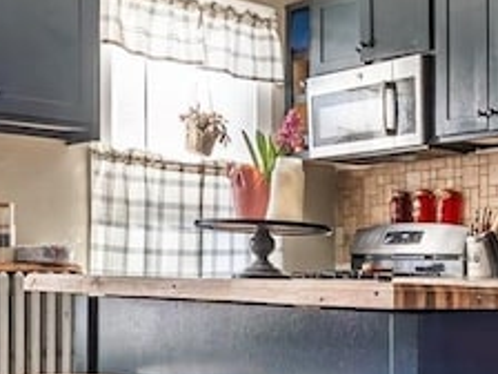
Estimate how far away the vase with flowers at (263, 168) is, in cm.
239.1
